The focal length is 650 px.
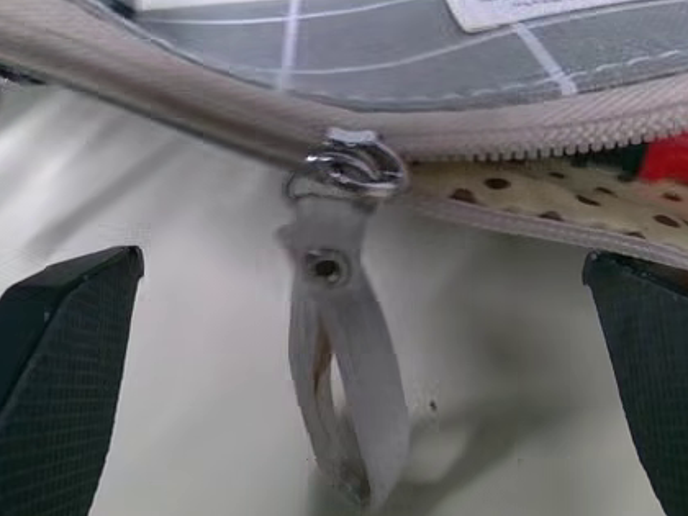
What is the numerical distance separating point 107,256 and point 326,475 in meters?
0.067

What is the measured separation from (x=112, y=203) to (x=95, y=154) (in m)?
0.029

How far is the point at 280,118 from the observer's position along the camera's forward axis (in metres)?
0.094

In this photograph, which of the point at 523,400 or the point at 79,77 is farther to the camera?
the point at 523,400

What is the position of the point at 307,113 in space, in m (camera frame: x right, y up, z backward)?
(-0.005, 0.021, -0.094)

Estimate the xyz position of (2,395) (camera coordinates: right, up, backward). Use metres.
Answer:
(-0.032, -0.013, -0.059)

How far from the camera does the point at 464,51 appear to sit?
0.120m

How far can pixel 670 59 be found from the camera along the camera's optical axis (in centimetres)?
10.3

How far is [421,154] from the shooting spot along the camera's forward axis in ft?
0.322

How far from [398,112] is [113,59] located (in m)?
0.043

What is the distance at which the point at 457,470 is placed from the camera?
12.9 cm

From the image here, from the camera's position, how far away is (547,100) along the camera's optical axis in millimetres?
98

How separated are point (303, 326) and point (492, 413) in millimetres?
54

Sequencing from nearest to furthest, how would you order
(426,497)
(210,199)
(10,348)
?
(10,348) < (426,497) < (210,199)

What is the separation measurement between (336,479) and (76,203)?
0.130 metres

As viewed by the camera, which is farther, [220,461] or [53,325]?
[220,461]

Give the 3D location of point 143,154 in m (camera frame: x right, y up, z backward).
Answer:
(-0.069, 0.035, -0.216)

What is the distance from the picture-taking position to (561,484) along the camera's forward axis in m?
0.123

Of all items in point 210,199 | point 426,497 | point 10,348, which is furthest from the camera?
point 210,199

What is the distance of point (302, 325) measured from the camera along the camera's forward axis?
0.324ft

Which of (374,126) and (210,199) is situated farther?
(210,199)

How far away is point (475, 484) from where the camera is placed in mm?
127

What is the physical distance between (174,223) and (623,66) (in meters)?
0.131
